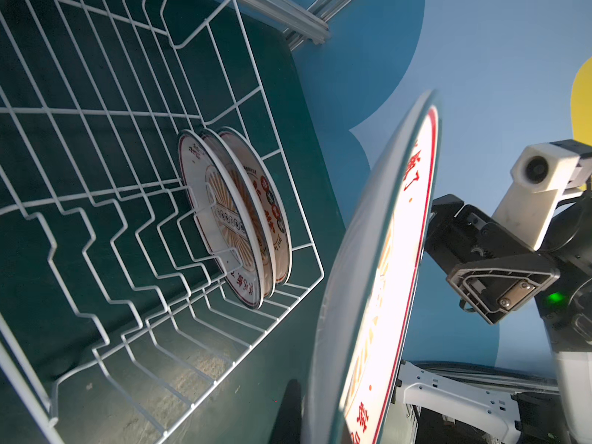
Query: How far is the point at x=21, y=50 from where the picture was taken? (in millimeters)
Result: roughly 256 millimeters
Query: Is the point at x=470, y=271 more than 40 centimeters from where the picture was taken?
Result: no
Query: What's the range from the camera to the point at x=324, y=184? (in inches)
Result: roughly 26.6 inches
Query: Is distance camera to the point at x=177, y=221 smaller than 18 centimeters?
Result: no
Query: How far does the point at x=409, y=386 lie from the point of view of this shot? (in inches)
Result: roughly 18.6 inches
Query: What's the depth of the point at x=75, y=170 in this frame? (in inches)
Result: roughly 10.5 inches
